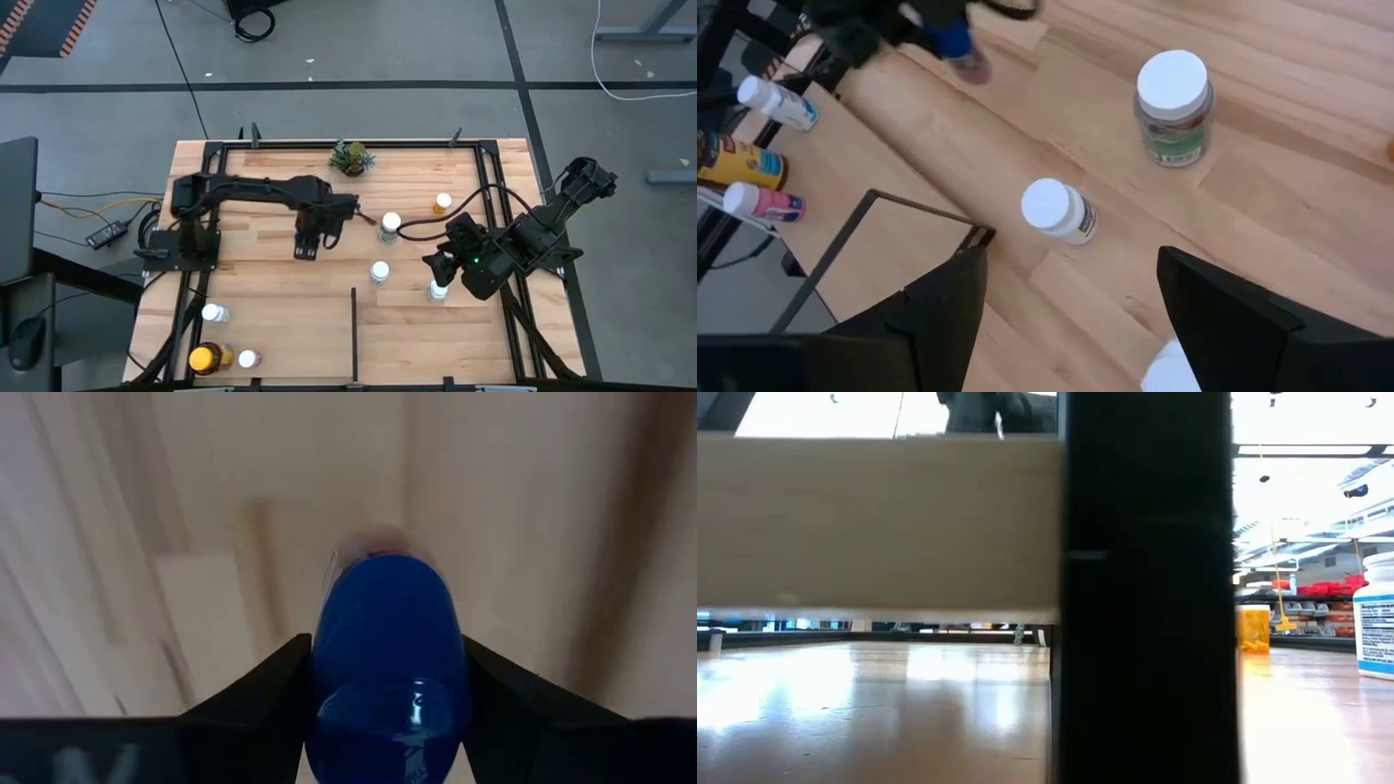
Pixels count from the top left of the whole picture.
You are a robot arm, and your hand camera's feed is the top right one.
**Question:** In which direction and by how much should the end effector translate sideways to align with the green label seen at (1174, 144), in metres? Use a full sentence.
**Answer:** To be in line with the green label seen at (1174, 144), the fingertips should slide 0.100 m to the right.

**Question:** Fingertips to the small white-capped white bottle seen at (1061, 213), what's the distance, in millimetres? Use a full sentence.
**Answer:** The gap between the jaw tips and the small white-capped white bottle seen at (1061, 213) is about 184 mm.

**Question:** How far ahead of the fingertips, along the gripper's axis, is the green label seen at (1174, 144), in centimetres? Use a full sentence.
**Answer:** Moving straight along its axis, the tool tip reaches the level of the green label seen at (1174, 144) after 20.0 cm.

